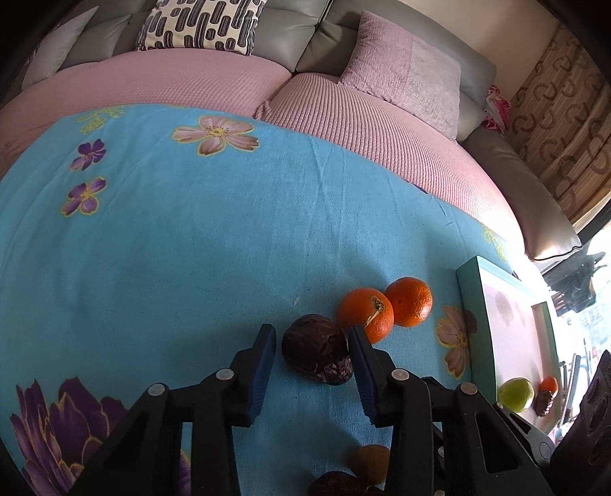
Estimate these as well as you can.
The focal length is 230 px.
### Relative to the blue flowered cloth at x=157, y=231, is the pink-grey cushion at x=312, y=105 closer to or farther from the camera?
farther

### The dark wrinkled fruit at x=315, y=347 won't move. To reach it, does the pink-grey cushion at x=312, y=105 go up or down in the image?
down

### The pink-grey cushion at x=312, y=105 is fixed in place; which horizontal direction should the blue flowered cloth at x=157, y=231 be shifted to reach it?
right

### Toward the blue flowered cloth at x=157, y=231: must the dark wrinkled fruit at x=315, y=347 shift left or right in the frame?
left

